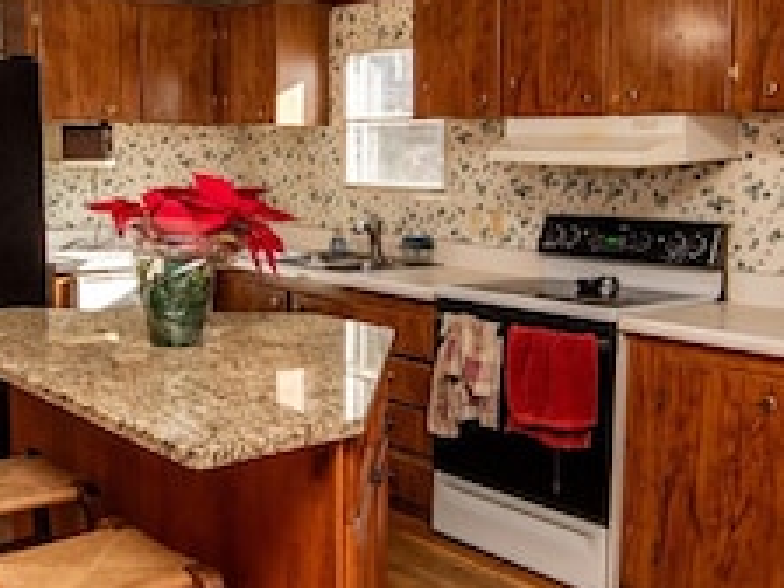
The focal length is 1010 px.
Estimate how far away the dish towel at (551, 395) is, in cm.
317.0
